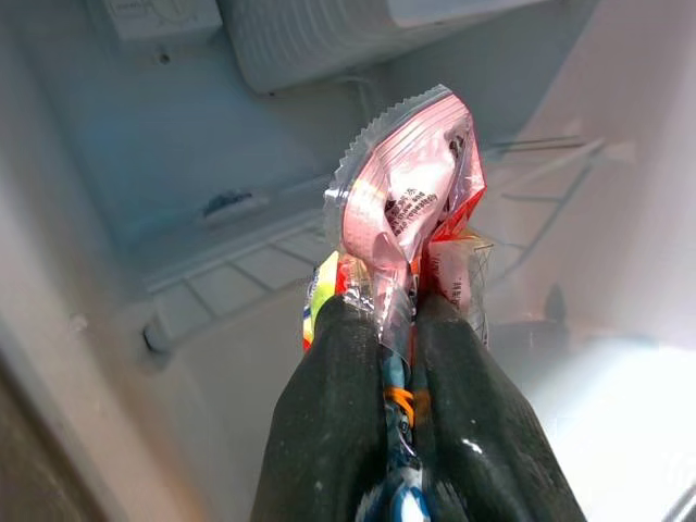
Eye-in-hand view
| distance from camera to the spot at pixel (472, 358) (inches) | 3 |
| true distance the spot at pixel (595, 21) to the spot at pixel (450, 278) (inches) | 12 |
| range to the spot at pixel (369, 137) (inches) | 3 |
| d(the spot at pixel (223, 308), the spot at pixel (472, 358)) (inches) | 7 |
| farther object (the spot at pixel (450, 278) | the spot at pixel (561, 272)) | spot at pixel (561, 272) |
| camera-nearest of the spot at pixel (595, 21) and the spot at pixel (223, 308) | spot at pixel (223, 308) |
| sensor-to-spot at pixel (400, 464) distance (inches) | 3 |
